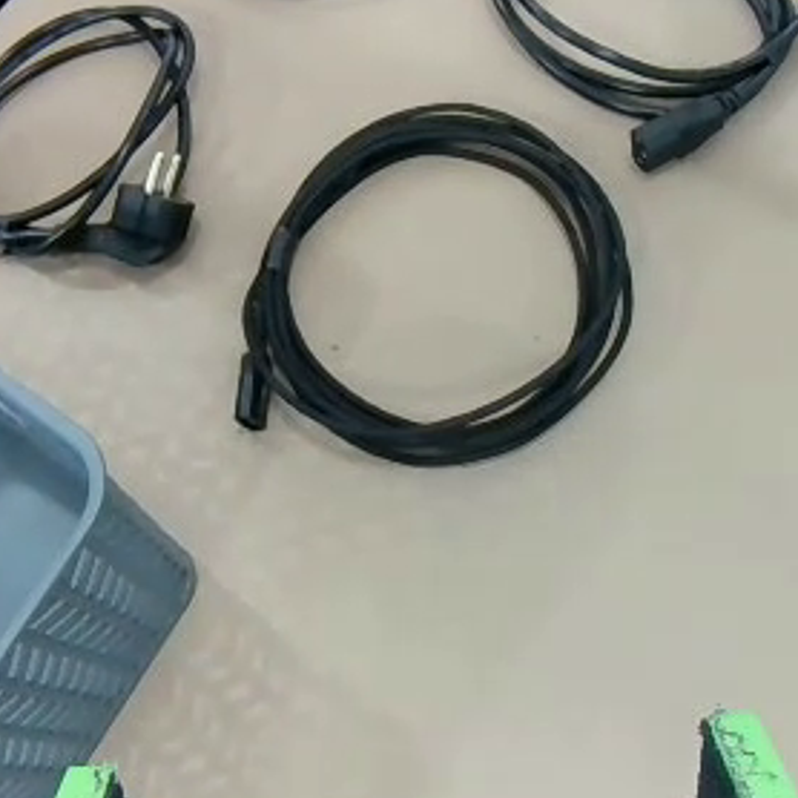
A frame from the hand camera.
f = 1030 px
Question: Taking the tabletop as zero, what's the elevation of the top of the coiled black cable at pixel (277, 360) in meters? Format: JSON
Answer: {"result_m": 0.017}

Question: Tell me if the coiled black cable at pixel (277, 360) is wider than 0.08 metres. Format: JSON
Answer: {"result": true}

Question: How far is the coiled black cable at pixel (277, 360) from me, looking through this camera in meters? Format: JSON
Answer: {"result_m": 0.436}

